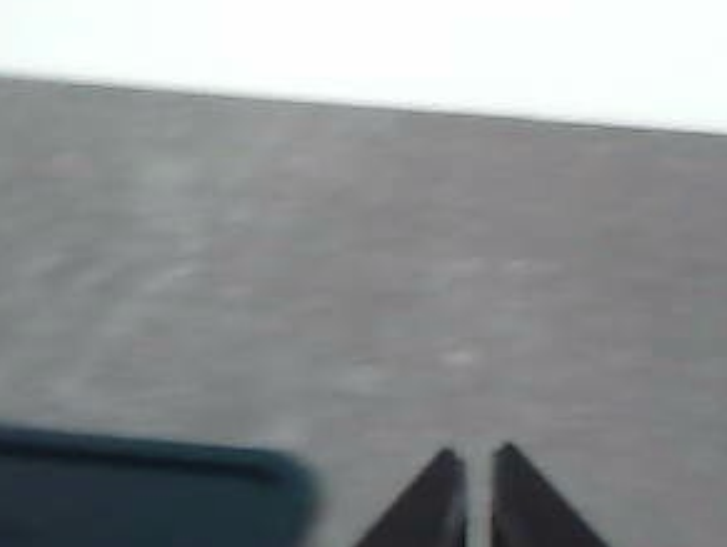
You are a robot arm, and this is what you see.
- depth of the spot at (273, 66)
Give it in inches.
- 29.5 inches
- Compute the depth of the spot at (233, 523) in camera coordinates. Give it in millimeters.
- 415 millimeters
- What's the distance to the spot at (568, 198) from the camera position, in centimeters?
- 63.7 centimeters
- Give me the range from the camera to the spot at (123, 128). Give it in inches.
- 28.3 inches
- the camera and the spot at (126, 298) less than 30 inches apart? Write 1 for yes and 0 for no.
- 1
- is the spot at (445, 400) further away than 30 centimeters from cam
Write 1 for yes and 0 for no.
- 1
